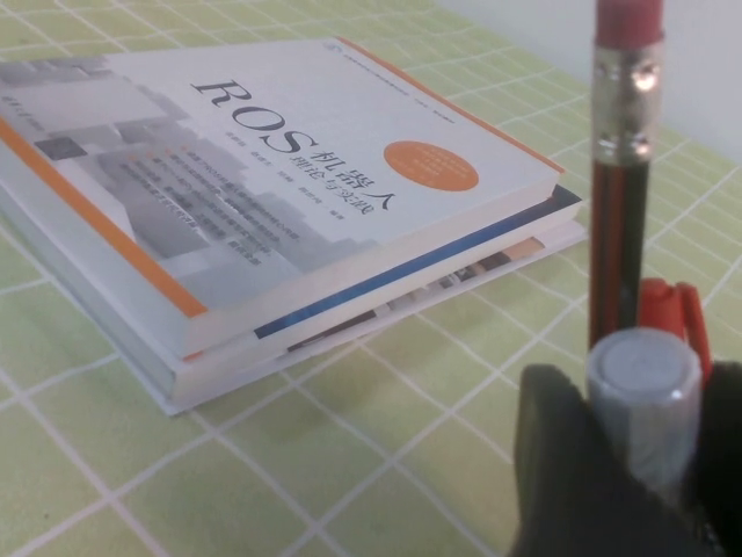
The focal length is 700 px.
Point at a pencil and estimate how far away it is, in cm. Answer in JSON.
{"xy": [623, 174], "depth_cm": 9.1}
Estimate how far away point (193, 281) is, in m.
0.242
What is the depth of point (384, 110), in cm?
40.8
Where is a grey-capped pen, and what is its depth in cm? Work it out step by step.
Pixel: (646, 389)
Edge pixels: (597, 417), (699, 417)
Apparent size = 699 - 597 = 102 px
Real size ~ 1.3 cm
Distance from the camera = focal length * real size / apparent size = 700 * 1.3 / 102 = 8.9 cm
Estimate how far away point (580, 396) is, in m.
0.099
